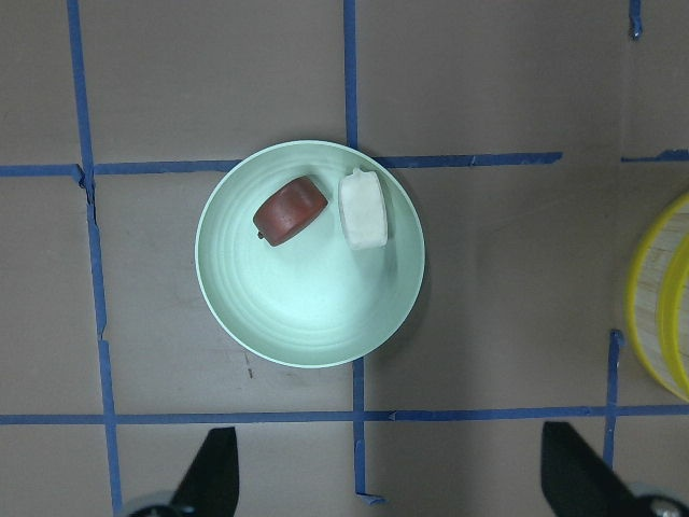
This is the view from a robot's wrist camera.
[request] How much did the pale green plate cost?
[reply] The photo can't show what the plate cost, so I can't tell.
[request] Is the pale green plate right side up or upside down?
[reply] Right side up
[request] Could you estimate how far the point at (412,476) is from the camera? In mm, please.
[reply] Roughly 488mm
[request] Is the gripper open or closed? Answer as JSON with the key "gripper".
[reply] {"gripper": "open"}
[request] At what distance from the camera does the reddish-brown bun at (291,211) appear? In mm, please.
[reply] Roughly 410mm
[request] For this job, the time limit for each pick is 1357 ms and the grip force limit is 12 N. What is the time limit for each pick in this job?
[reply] The time limit for each pick is 1357 ms.
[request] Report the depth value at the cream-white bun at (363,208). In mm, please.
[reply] Roughly 406mm
